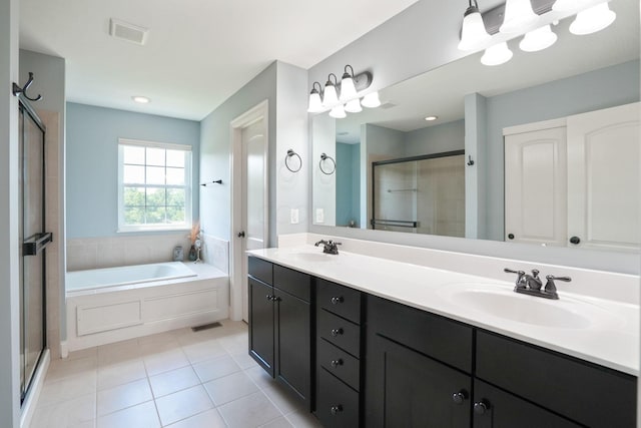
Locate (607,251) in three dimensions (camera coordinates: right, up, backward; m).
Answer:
(1.07, -0.14, -1.13)

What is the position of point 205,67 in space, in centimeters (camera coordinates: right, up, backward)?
(-98, 125, -258)

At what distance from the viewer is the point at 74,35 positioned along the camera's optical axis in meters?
2.09

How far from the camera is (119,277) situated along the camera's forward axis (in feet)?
11.4

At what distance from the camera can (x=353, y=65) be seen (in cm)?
218

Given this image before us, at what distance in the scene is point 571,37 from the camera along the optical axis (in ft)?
3.95

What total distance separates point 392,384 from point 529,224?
2.94 ft

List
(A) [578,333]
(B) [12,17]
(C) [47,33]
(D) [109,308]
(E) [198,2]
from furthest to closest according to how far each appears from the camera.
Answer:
(D) [109,308], (C) [47,33], (E) [198,2], (B) [12,17], (A) [578,333]

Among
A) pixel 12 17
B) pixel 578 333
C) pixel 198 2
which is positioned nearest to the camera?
pixel 578 333

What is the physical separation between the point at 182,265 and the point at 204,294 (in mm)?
769

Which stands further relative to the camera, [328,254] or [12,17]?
[328,254]

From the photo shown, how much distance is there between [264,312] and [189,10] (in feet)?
6.40

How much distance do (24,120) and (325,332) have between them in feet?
7.15

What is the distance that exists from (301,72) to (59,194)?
7.36 ft

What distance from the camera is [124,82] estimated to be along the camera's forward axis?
2.88 m

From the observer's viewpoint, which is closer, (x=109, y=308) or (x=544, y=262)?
(x=544, y=262)

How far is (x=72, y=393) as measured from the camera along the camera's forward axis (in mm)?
1984

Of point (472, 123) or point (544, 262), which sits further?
point (472, 123)

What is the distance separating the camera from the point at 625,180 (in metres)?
1.06

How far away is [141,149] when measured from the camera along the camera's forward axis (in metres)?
3.92

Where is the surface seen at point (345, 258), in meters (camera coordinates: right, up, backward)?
(0.16, -0.30, -2.03)

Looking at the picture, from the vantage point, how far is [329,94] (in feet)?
7.29

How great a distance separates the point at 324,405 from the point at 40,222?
2.49 metres
